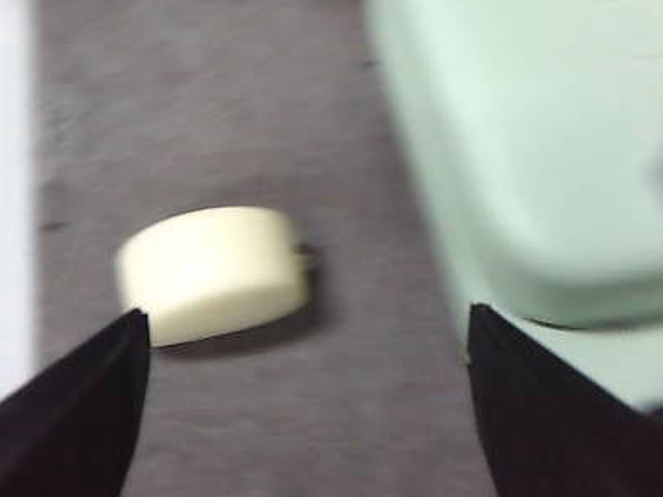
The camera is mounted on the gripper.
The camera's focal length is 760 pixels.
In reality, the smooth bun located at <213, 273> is 46 millimetres wide.
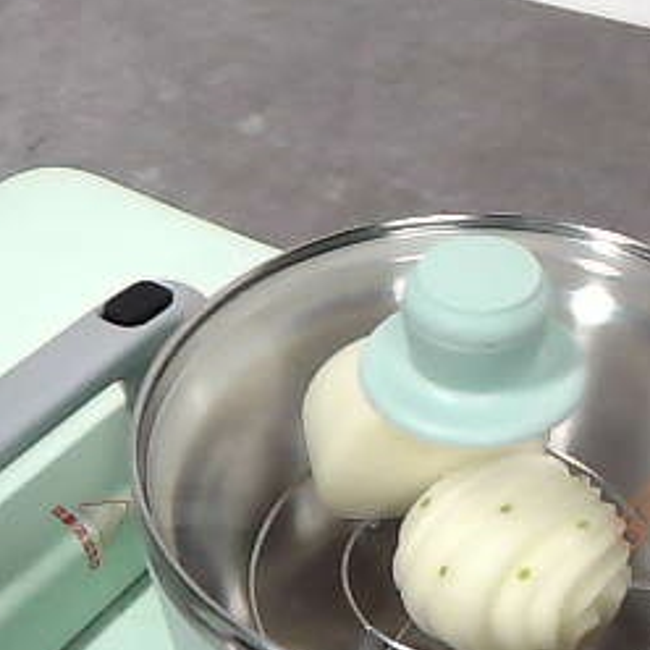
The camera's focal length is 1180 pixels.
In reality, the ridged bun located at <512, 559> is 54 millimetres wide.
